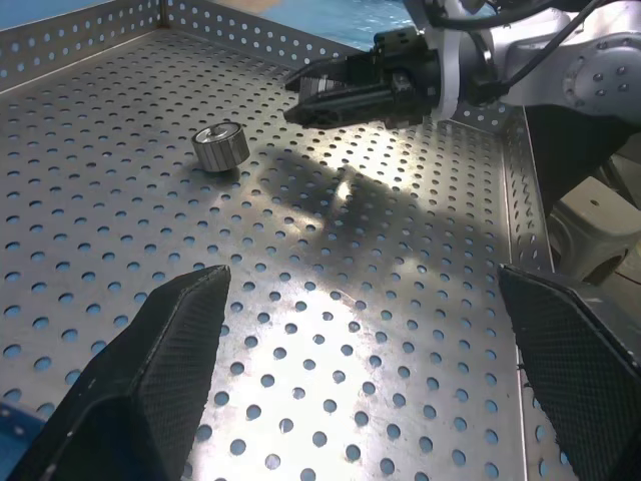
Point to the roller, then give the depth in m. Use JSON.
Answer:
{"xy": [219, 146], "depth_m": 0.260}

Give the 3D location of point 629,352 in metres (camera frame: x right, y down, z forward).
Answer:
(0.049, 0.017, 0.062)

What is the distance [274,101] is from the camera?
1.239 feet

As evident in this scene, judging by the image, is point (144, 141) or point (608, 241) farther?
point (608, 241)

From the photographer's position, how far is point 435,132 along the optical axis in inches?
15.53

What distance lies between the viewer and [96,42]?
380mm

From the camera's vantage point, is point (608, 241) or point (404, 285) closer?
point (404, 285)

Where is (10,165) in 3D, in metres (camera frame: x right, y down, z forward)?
(-0.203, -0.051, 0.253)

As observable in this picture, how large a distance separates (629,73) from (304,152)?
22.1 centimetres

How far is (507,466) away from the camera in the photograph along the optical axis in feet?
0.572

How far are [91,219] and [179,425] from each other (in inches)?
7.91

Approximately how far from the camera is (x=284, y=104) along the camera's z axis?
0.379 metres

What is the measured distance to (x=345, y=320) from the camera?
0.702 ft

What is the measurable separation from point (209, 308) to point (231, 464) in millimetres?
99

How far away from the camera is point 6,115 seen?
290mm

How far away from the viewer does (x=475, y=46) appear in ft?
0.840

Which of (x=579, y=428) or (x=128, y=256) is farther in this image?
(x=128, y=256)

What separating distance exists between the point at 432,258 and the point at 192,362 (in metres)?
0.209
